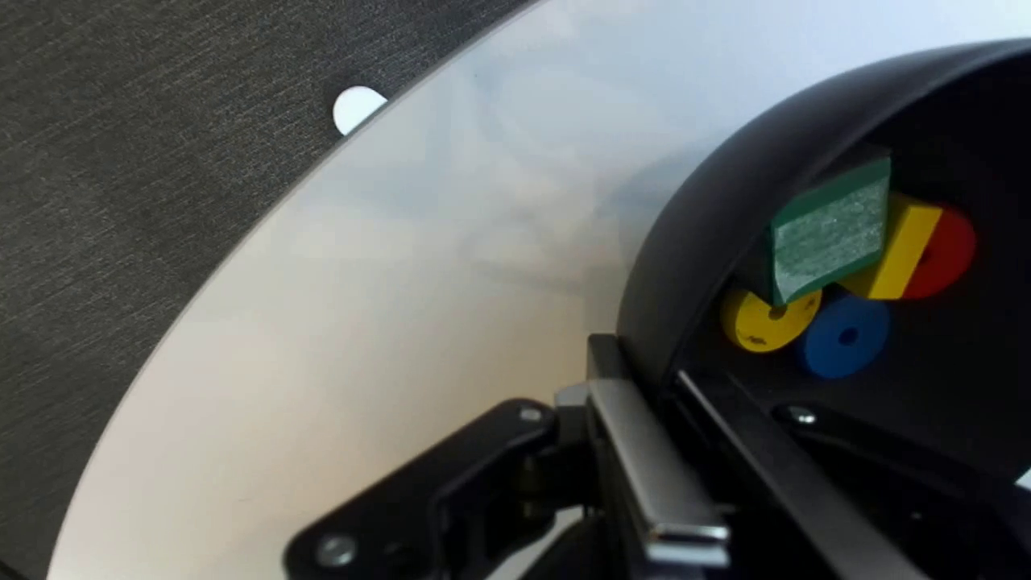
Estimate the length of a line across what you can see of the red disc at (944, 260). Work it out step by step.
Real size ≈ 2.6 cm
Endpoints: (928, 296), (965, 218)
Size in pixels = √((965 − 928)² + (296 − 218)²) = 86 px
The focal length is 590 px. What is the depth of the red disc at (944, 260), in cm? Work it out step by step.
Depth = focal length × real size ÷ size in pixels = 590 × 2.6 ÷ 86 = 17.8 cm
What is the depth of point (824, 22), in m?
0.192
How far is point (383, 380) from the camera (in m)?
0.232
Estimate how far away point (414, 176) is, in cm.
19.3
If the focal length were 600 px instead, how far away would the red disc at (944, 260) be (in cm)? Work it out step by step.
Depth = focal length × real size ÷ size in pixels = 600 × 2.6 ÷ 86 = 18.1 cm
